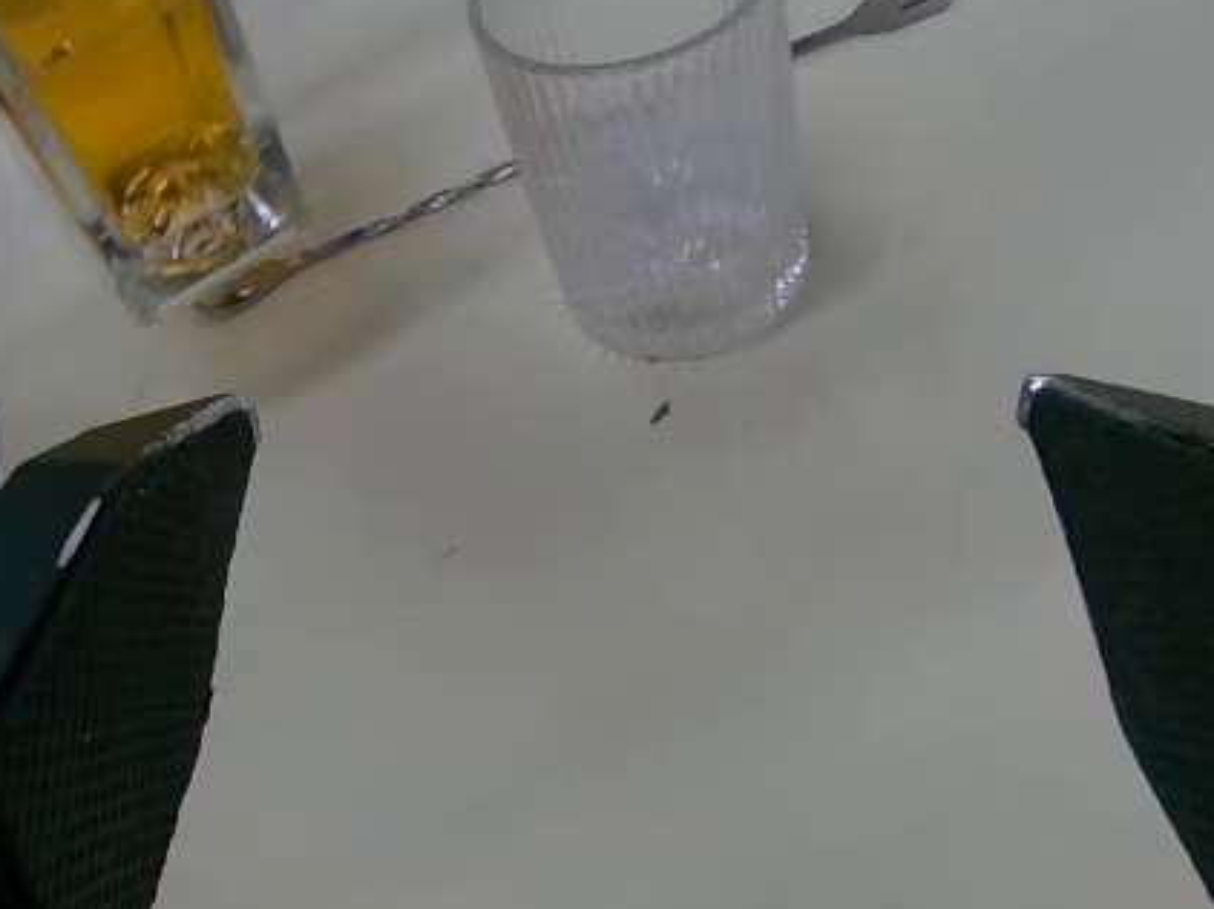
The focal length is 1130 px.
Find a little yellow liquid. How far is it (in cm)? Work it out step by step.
Pixel: (96, 4)
Edge pixels: (47, 119), (212, 19)
Span in the image = √((212 − 47)² + (119 − 19)²) = 193 px
Real span ≈ 4.5 cm
Depth = focal length × real span ÷ span in the image = 1130 × 4.5 ÷ 193 = 26.3 cm
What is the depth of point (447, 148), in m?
0.364
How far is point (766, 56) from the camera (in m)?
0.237
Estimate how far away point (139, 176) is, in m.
0.277
